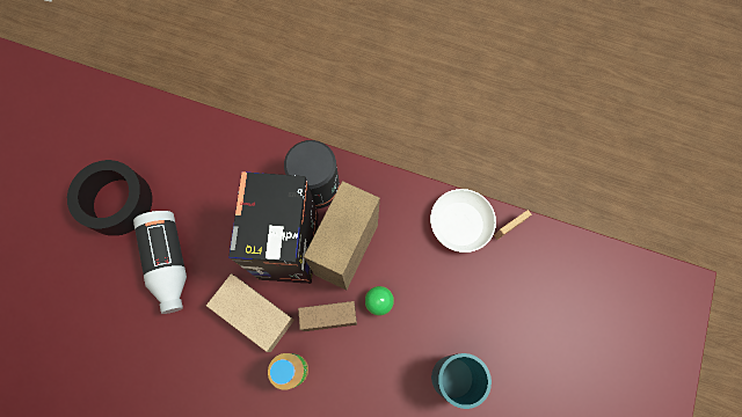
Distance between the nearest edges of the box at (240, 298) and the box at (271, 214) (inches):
0.6
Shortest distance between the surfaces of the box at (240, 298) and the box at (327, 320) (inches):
0.5
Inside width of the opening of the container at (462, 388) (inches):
2.3
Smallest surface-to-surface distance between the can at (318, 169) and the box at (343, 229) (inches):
1.0
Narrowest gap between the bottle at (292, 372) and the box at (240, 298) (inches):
0.7
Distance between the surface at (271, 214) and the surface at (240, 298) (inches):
7.3
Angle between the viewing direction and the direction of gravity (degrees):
16
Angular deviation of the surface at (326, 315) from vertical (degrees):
90
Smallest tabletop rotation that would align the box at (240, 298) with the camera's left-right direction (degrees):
35
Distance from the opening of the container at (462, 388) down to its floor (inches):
3.6
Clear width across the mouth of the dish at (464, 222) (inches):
3.8
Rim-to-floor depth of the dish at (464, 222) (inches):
0.9
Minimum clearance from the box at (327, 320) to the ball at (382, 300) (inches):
0.6
